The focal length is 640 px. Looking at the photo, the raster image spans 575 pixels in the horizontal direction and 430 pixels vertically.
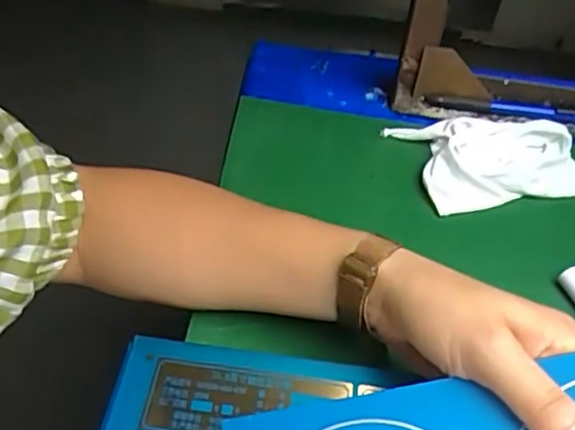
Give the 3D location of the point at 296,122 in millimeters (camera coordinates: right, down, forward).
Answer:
(7, -71, 492)

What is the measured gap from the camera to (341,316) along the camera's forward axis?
1.056 feet

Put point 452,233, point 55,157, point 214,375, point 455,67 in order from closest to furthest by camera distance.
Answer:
point 214,375
point 55,157
point 452,233
point 455,67

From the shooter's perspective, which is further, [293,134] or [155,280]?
[293,134]

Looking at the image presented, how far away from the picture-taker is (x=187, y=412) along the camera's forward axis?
0.997 feet

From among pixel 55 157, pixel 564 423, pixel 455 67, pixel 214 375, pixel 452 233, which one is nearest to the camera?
pixel 564 423

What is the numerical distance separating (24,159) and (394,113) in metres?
0.280

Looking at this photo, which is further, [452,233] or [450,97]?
[450,97]

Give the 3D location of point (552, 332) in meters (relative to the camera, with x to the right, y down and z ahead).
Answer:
(0.111, 0.049, 0.266)

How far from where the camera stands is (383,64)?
498 mm

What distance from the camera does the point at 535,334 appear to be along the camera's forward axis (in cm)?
26.6

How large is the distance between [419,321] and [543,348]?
0.052 meters

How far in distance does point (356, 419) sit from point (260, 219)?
0.387 ft

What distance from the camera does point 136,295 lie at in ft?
1.190

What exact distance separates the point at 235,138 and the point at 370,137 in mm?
114

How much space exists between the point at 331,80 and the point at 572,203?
202 mm

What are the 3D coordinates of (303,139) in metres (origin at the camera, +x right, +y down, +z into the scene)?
(0.013, -0.060, 0.507)

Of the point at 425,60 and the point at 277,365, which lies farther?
the point at 425,60

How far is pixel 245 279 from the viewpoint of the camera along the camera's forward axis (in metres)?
0.339

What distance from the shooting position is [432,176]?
1.437ft

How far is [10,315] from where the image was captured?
1.036 ft

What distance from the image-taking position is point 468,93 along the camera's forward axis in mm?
495

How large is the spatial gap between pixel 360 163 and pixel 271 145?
0.075 metres
